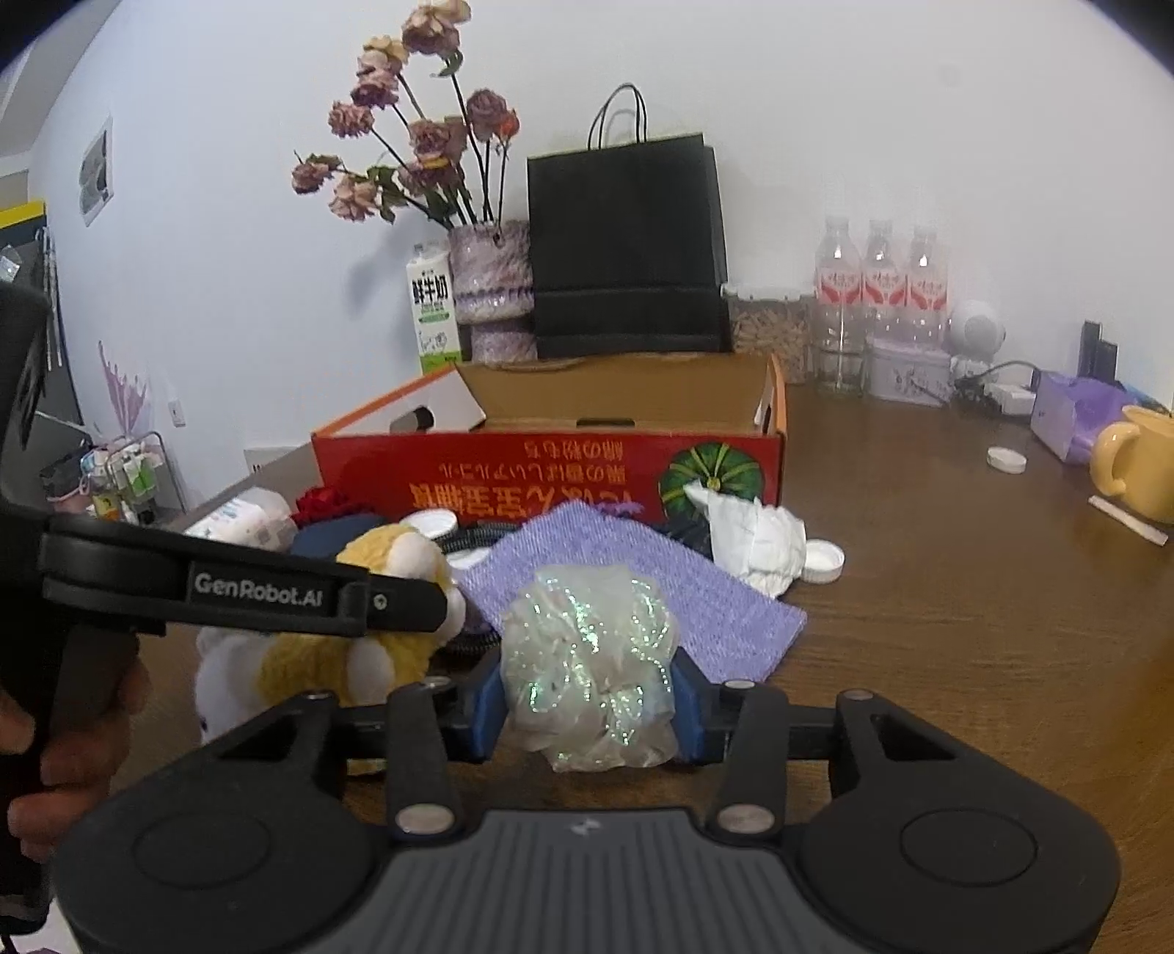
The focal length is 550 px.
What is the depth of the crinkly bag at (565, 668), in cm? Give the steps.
Actual size ≈ 4.0 cm
Opposite edges: (502, 668), (668, 668)
Size in pixels = 668 - 502 = 166 px
Distance from the camera = focal length · actual size / size in pixels = 550 · 4.0 / 166 = 13.3 cm
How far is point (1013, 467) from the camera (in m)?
0.375
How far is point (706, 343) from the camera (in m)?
0.660
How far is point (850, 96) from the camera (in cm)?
50.9
